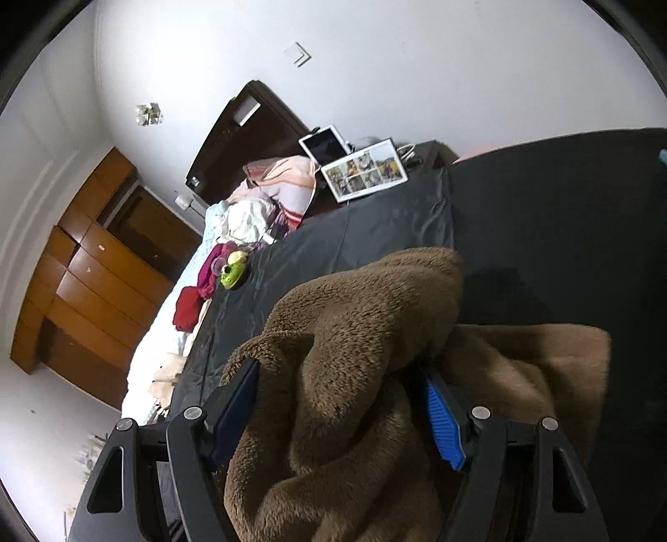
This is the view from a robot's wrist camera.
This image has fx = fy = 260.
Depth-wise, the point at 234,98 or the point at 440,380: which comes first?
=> The point at 440,380
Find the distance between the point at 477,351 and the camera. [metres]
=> 0.123 m
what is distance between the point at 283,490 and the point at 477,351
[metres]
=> 0.115 m
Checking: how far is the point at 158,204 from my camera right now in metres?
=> 3.113 m
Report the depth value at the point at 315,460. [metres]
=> 0.077 m
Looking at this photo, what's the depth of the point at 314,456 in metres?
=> 0.077 m
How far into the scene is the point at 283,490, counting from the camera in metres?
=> 0.067 m
